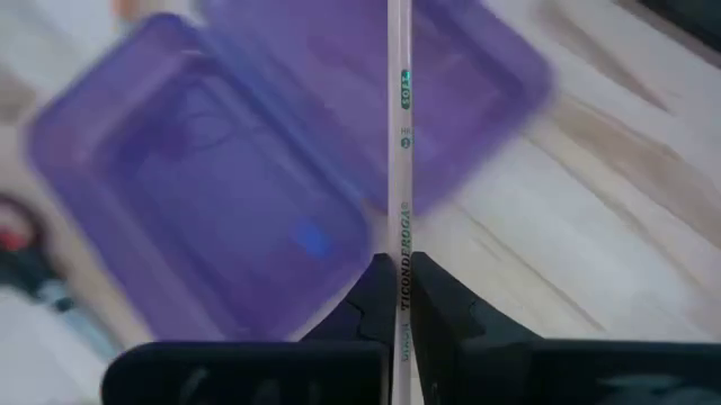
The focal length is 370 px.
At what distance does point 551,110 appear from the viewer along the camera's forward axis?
0.231 metres

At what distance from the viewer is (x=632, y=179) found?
22.1 cm

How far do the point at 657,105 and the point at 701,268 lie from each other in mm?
101

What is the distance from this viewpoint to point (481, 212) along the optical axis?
0.231m

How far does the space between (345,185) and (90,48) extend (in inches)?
9.70

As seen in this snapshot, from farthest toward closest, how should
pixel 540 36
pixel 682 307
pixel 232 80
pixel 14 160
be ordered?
pixel 14 160 > pixel 232 80 > pixel 540 36 > pixel 682 307

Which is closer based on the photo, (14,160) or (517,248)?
(517,248)

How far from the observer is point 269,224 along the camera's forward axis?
0.811 ft

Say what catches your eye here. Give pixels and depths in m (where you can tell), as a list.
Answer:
- shaft (401, 250): 0.107 m
- pencil (397, 134)

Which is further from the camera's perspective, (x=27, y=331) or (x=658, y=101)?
(x=27, y=331)

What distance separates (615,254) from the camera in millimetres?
217

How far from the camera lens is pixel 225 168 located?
10.09 inches

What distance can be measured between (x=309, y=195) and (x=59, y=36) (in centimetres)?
24.9

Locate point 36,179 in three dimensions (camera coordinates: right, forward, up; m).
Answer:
(-0.251, 0.279, 0.020)

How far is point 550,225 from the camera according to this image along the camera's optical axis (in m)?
0.224

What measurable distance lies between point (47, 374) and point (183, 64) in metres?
0.243

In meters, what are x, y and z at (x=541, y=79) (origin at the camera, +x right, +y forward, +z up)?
(0.110, 0.223, 0.077)

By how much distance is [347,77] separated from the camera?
0.253 m
